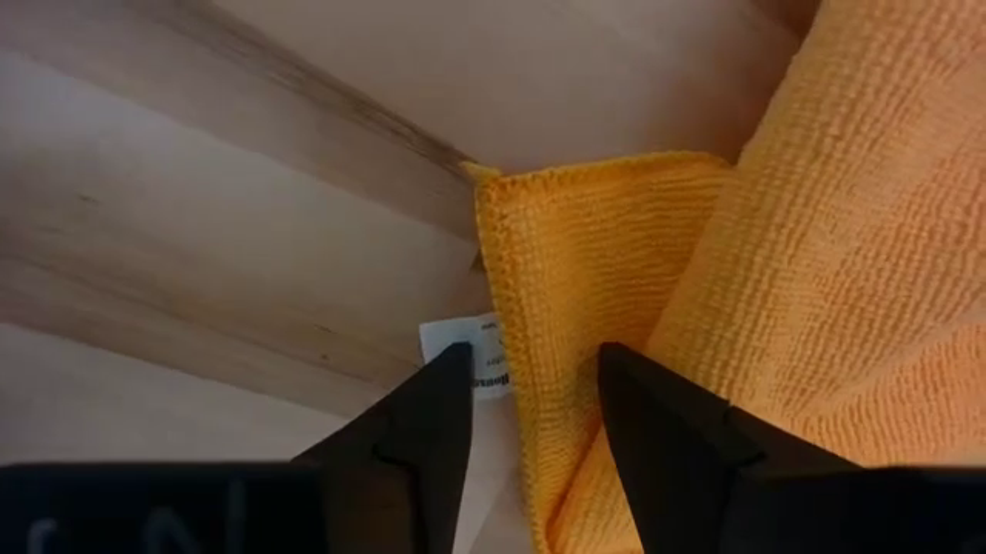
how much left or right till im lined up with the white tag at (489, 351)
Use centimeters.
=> Left: 1.2 cm.
